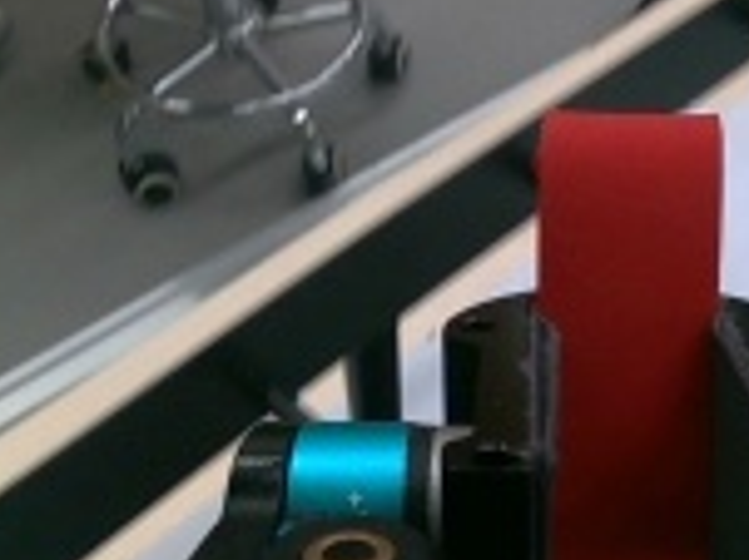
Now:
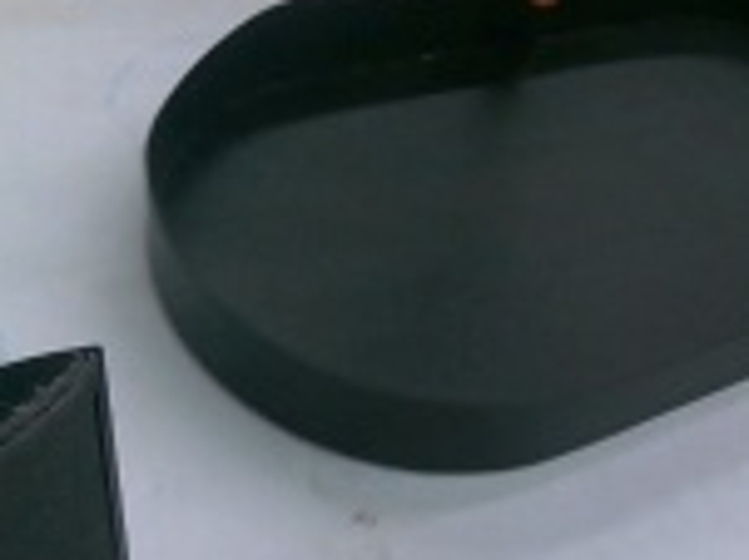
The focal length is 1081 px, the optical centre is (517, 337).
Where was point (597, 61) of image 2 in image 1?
hidden
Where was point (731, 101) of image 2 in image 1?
hidden
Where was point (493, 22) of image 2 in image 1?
out of view
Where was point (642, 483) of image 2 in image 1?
out of view
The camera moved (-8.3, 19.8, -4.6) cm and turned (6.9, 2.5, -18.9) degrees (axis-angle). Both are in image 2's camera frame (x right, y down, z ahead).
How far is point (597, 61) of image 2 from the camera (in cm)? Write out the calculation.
In image 1: hidden, so can't triangulate
Depth: about 39.1 cm
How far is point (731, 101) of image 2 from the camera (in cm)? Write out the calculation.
In image 1: hidden, so can't triangulate
Depth: about 39.8 cm
